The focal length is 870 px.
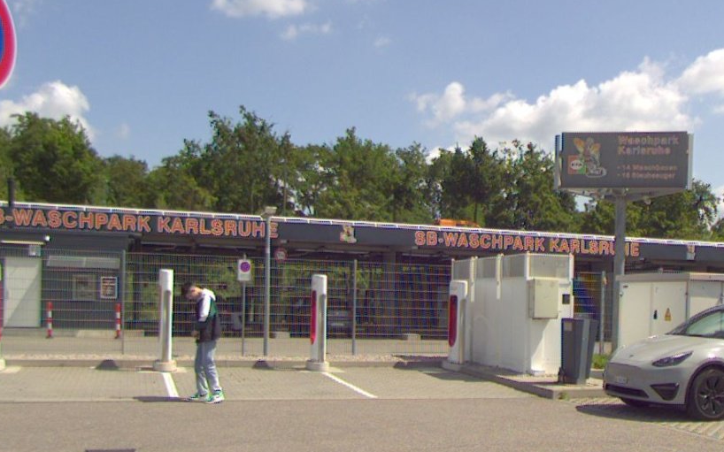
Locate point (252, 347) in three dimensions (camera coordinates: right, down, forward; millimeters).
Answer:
(-2758, 2998, 22386)

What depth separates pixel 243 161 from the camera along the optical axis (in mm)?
65506

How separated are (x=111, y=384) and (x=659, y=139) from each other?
12.5 metres

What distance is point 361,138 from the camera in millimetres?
81367

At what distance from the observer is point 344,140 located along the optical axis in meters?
79.3

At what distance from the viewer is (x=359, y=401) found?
12.2 meters

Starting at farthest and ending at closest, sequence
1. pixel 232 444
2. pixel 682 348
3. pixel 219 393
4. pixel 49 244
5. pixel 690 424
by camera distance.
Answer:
1. pixel 49 244
2. pixel 219 393
3. pixel 682 348
4. pixel 690 424
5. pixel 232 444

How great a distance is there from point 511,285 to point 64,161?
49961mm

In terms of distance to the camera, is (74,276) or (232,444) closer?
(232,444)

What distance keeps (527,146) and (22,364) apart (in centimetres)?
6029

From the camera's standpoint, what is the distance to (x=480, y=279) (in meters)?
18.4

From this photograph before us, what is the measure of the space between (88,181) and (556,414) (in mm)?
65250

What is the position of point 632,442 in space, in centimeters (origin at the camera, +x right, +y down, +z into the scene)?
(297, 227, 917)

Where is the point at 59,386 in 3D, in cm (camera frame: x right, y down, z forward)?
(-445, 231, 1320)

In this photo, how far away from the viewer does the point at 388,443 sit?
8.95m

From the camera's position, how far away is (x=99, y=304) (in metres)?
29.1

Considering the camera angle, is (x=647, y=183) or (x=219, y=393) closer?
(x=219, y=393)

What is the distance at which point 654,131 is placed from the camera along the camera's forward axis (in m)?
19.2

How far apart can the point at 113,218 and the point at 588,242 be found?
1750 cm

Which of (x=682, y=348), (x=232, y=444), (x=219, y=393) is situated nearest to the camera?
(x=232, y=444)

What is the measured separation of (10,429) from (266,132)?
5508 centimetres

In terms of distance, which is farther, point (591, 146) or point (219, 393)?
point (591, 146)

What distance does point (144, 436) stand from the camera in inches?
377
